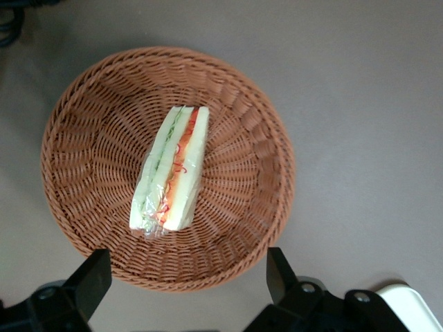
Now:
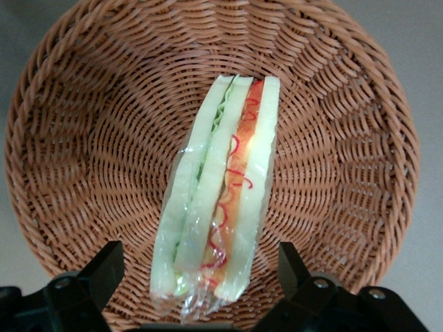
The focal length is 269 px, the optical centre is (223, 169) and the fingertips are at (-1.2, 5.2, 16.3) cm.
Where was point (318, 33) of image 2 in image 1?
[226, 82]
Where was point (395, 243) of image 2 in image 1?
[286, 207]
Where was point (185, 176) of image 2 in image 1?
[148, 167]
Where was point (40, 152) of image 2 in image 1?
[62, 159]
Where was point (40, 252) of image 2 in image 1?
[63, 224]
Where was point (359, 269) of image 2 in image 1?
[268, 225]
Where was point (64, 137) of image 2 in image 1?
[76, 148]
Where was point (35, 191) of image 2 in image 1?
[59, 184]
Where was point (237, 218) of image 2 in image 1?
[176, 188]
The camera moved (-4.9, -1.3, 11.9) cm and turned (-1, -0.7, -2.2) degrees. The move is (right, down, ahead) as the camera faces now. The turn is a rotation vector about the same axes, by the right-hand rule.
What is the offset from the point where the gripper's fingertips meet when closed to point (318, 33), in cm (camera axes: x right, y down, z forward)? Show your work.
Match in image 1: (226, 82)
Lens distortion: small
With the camera's turn undone = (226, 82) rotated by (1, 0.7, 2.2) degrees = (233, 77)
Parallax in x = 233 - 318 = -85 px
Pixels from centre = 233 - 223 = 10 px
Depth = (focal length * move right - pixels from centre * move ahead) / parallax = (269 * (-4.9) - 10 * 11.9) / (-85) = (-1318.1 - 119) / (-85) = -1437.1 / (-85) = 16.9 cm
Right of the camera = (x - centre x) * depth / focal length = (318 - 223) * 16.9 / 269 = 6.0 cm
Down from the camera = (y - centre y) * depth / focal length = (33 - 169) * 16.9 / 269 = -8.5 cm
Offset = (right, down, depth) - fingertips = (6.0, -8.5, 16.9) - (-1.2, 5.2, 16.3) = (7.2, -13.7, 0.6) cm
Between the fingers? no
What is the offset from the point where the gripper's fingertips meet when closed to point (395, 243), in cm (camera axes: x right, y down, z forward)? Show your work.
Match in image 1: (286, 207)
Lens distortion: small
With the camera's turn undone = (286, 207) rotated by (1, 0.7, 2.2) degrees = (288, 205)
Parallax in x = 288 - 395 = -107 px
Pixels from centre = 288 - 223 = 65 px
Depth = (focal length * move right - pixels from centre * move ahead) / parallax = (269 * (-4.9) - 65 * 11.9) / (-107) = (-1318.1 - 773.5) / (-107) = -2091.6 / (-107) = 19.5 cm
Right of the camera = (x - centre x) * depth / focal length = (395 - 223) * 19.5 / 269 = 12.5 cm
Down from the camera = (y - centre y) * depth / focal length = (243 - 169) * 19.5 / 269 = 5.4 cm
Offset = (right, down, depth) - fingertips = (12.5, 5.4, 19.5) - (-1.2, 5.2, 16.3) = (13.7, 0.2, 3.2) cm
Between the fingers? no
